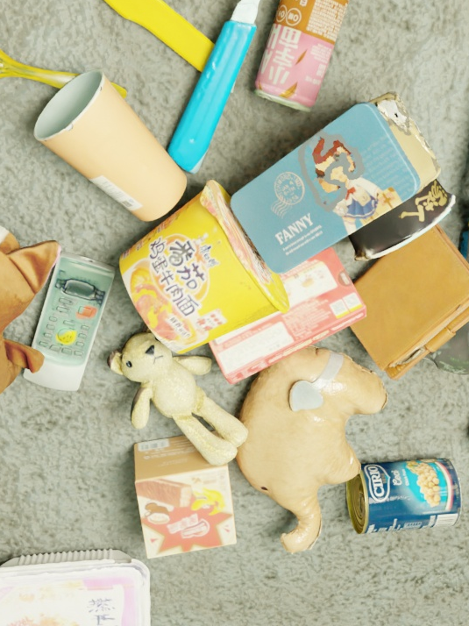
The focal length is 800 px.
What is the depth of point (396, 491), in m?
0.846
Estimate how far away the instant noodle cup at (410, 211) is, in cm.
74.5
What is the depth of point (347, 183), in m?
0.657
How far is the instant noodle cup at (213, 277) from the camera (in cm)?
73.4
